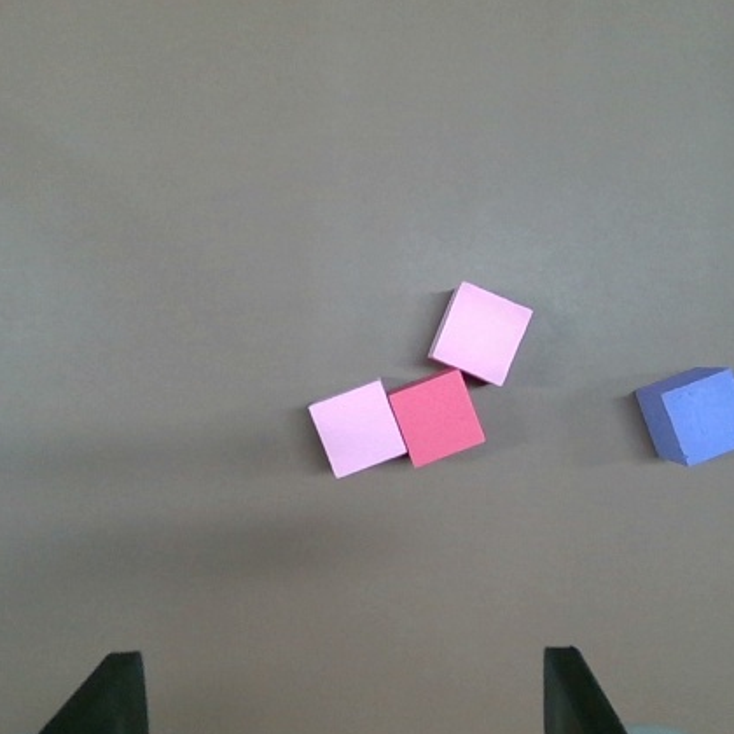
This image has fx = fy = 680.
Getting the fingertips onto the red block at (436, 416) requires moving 5 centimetres to the right, 1 centimetre up and 36 centimetres forward.
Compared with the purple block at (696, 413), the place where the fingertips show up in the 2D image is lower.
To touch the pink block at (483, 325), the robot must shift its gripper 8 centimetres to the right, 8 centimetres up and 36 centimetres forward.
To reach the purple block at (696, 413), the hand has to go right.
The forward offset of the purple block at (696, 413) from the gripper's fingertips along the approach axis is 36 centimetres.
